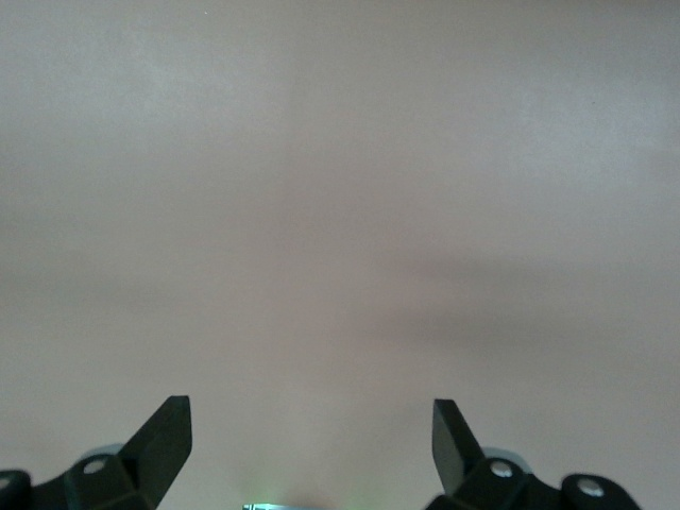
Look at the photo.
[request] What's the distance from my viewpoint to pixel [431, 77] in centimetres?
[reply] 51.4
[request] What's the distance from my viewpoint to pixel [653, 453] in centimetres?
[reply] 65.7
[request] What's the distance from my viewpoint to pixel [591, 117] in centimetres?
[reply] 53.1
